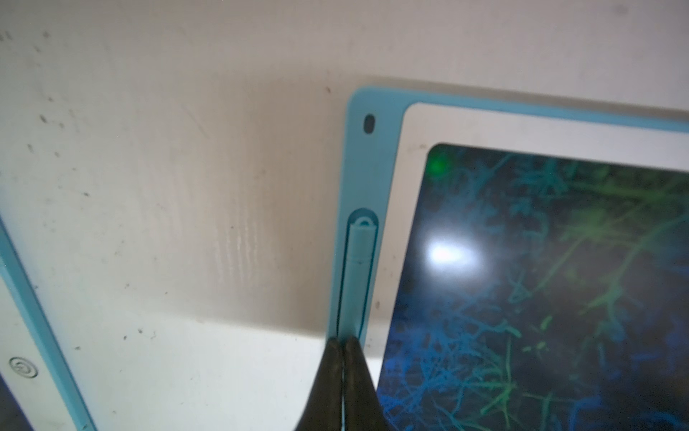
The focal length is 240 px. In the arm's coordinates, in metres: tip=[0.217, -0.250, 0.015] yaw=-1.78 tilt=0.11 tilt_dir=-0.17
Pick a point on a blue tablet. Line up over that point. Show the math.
Blue tablet: at (510, 298)
Going straight down, the gripper lands at: (344, 338)
Offset right in the picture ≈ 0.058 m
Offset up in the picture ≈ 0.026 m
Picture right, in the arm's axes = (cos(yaw), sin(yaw)) = (cos(-1.78), sin(-1.78)) = (-0.208, -0.978)
Picture up, in the arm's axes = (-sin(yaw), cos(yaw)) = (0.978, -0.208)
Move = offset right * picture right + offset up * picture up = 0.058 * (-0.208, -0.978) + 0.026 * (0.978, -0.208) = (0.013, -0.062) m
Goal = tip + move = (0.217, -0.250) + (0.013, -0.062) = (0.230, -0.312) m
Length of the move = sqrt(0.013^2 + (-0.062)^2) = 0.063 m
Lined up before moving (within 0.02 m)? 0.063 >= 0.02, so no
